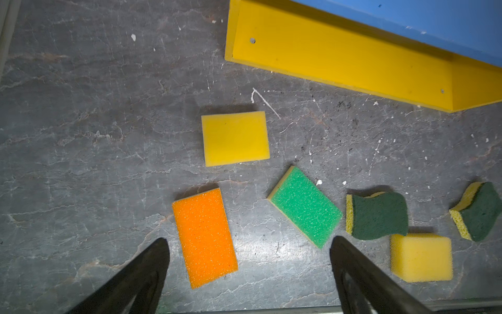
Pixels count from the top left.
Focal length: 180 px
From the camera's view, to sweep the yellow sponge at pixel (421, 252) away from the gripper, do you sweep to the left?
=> no
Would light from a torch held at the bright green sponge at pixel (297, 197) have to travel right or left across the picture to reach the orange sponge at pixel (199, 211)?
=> left
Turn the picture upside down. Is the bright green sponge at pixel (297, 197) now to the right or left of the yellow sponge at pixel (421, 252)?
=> right
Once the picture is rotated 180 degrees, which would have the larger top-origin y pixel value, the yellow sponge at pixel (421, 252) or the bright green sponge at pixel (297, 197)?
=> the bright green sponge
